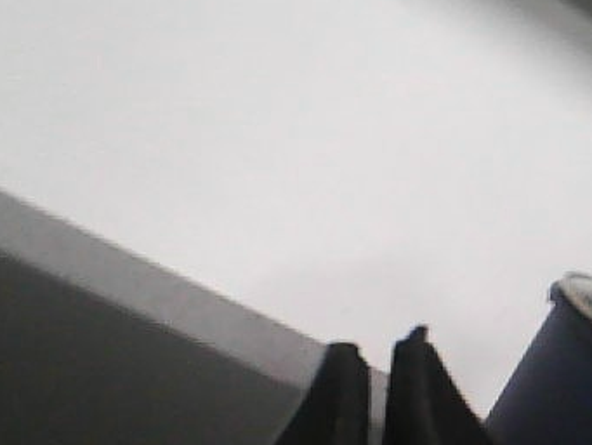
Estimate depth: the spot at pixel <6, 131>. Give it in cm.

~55.2 cm

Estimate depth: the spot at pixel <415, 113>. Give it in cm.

~55.6 cm

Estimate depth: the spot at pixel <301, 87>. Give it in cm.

~54.9 cm

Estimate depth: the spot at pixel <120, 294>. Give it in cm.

~50.7 cm

